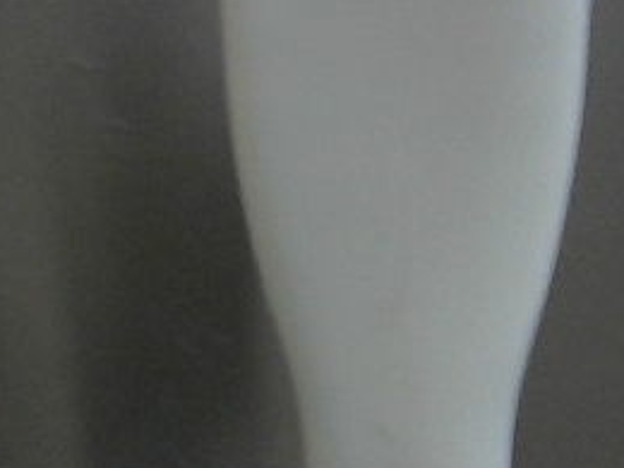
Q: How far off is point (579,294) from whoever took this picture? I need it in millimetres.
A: 358
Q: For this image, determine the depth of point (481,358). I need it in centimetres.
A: 16.7
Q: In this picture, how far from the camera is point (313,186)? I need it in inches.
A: 6.4
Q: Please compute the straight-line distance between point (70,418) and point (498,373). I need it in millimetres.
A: 224
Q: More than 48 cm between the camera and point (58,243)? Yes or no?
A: no
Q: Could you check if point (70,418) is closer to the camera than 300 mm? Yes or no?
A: no
